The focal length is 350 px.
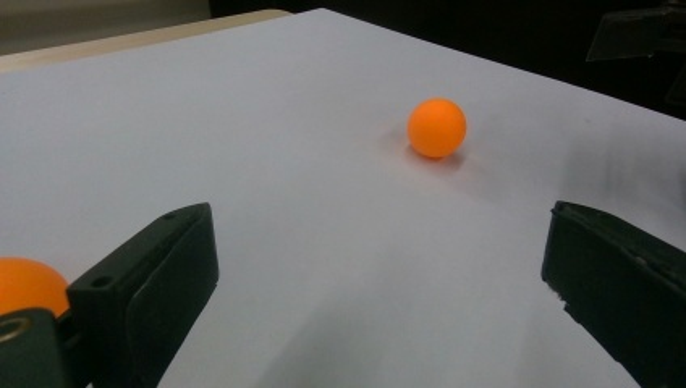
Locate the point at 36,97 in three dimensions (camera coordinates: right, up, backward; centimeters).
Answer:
(-22.5, 7.1, -25.5)

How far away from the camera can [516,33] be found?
0.707 metres

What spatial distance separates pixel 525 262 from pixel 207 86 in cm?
27.4

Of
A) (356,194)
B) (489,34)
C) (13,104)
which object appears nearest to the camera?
(356,194)

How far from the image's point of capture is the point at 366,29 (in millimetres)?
469

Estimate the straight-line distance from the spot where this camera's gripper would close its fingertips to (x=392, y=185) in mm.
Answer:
115

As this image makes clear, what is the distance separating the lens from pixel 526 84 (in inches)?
15.02

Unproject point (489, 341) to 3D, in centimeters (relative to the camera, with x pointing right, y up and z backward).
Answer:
(6.3, -6.4, -15.1)

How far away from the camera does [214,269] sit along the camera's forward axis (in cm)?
8.2

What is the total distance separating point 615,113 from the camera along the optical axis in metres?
0.345

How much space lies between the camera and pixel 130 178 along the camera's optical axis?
0.204 m

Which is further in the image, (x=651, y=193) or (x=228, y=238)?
(x=651, y=193)

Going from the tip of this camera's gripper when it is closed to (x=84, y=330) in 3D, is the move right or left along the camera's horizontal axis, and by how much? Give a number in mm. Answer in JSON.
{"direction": "left", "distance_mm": 48}

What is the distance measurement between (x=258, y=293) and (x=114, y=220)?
8.8 centimetres

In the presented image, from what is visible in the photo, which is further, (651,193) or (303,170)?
(651,193)

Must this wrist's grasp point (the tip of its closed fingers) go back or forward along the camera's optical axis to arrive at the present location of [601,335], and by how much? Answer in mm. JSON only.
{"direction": "back", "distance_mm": 44}

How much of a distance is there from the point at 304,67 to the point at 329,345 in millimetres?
286

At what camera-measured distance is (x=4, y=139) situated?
0.217 m

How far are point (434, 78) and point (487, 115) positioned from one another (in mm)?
81

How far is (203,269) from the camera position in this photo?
0.076 metres

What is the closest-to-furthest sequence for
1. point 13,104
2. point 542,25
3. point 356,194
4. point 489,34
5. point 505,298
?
point 505,298
point 356,194
point 13,104
point 542,25
point 489,34

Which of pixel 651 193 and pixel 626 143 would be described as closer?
pixel 651 193

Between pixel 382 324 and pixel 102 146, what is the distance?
0.673 feet

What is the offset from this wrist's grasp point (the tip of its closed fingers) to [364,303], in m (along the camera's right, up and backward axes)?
(0.000, -0.042, -0.045)

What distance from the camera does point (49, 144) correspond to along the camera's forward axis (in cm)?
21.8

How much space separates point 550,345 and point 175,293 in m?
0.157

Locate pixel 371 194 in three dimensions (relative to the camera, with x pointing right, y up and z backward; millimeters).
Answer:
(17, 0, -216)
